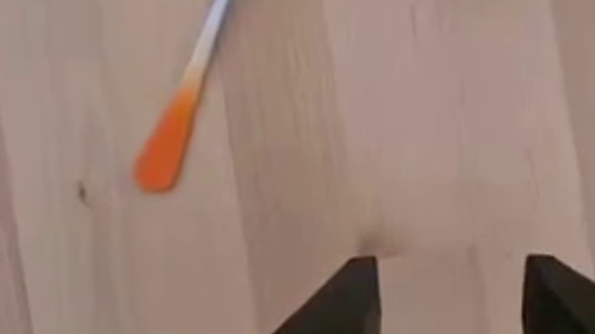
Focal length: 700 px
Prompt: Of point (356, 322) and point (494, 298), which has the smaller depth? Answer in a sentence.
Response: The nearer one is point (356, 322).

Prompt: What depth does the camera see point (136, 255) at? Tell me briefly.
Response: Somewhere near 298mm.

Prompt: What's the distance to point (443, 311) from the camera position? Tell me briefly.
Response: Maybe 281mm.

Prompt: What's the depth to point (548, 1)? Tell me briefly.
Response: 282mm from the camera.

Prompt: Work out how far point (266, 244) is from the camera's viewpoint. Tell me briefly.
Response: 291mm, roughly.

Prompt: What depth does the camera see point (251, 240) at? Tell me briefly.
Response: 292mm from the camera.

